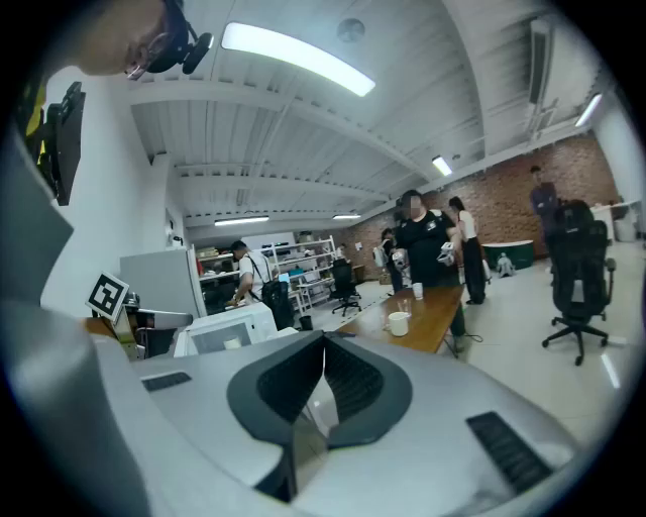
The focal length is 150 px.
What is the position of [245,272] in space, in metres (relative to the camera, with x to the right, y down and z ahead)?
(-0.739, 0.119, 1.351)

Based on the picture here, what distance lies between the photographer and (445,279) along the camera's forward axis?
1161 mm

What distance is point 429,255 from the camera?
48.09 inches

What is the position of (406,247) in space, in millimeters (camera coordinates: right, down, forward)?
(807, -115, 1406)

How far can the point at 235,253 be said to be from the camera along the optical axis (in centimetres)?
150.8

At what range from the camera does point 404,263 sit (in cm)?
135.2

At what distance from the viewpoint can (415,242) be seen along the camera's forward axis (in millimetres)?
1310

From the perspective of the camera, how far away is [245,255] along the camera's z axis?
4.726 feet

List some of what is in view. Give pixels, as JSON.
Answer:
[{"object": "microwave", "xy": [227, 326]}]

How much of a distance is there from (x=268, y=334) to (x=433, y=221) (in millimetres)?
1537

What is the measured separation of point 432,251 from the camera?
120.0cm

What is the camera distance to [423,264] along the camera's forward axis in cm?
126.9
